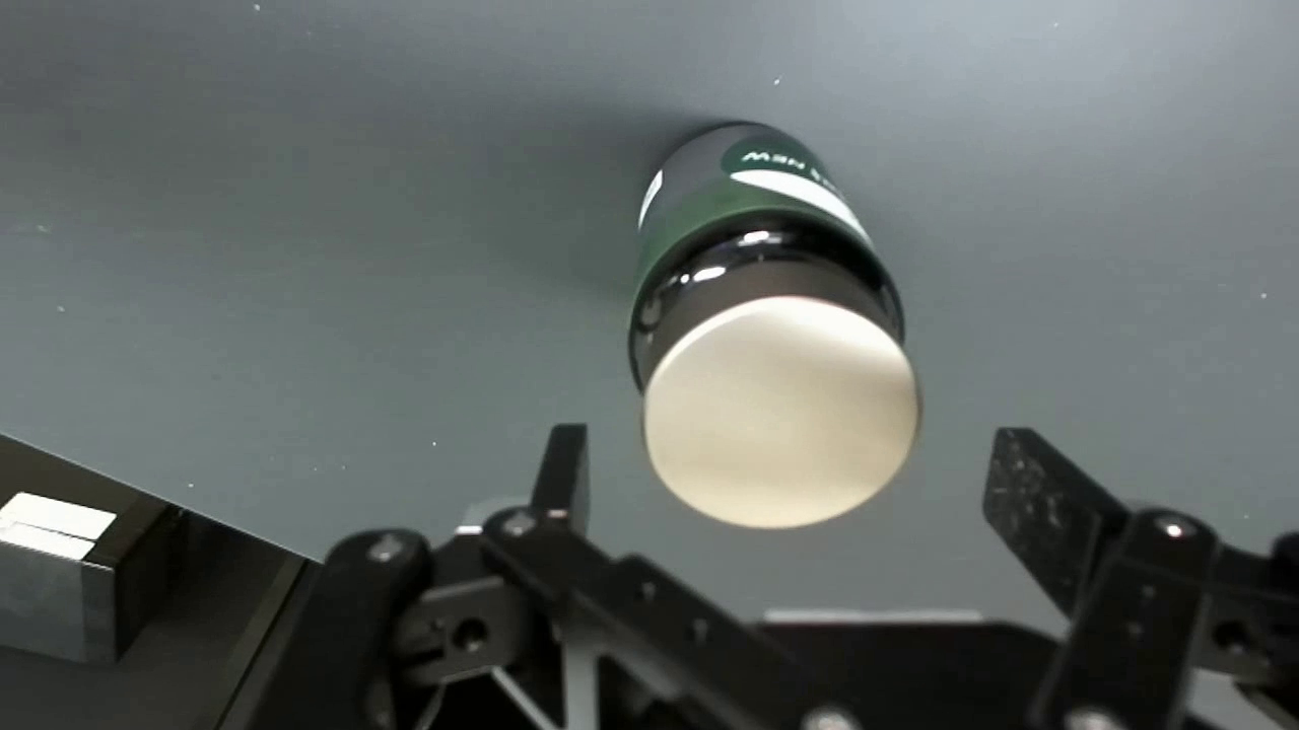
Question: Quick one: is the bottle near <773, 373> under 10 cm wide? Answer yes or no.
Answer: Yes.

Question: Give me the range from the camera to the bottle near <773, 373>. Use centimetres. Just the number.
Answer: 14.2

